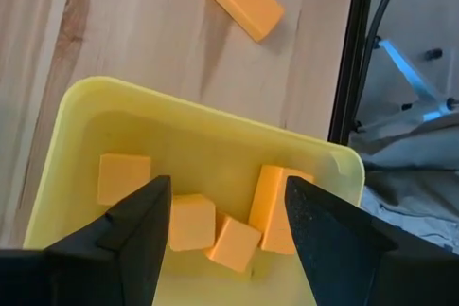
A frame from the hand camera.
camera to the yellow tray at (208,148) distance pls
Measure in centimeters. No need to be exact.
24 cm.

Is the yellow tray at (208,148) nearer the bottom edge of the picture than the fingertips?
No.

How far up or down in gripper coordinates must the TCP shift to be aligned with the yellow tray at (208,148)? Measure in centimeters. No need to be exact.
Down by 3 cm.

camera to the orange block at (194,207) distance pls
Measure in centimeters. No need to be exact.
20 cm.

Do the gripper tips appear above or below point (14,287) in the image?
Above.

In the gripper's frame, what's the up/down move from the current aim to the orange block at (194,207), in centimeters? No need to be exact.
Down by 6 cm.

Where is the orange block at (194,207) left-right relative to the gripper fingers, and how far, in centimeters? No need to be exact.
Left by 2 cm.

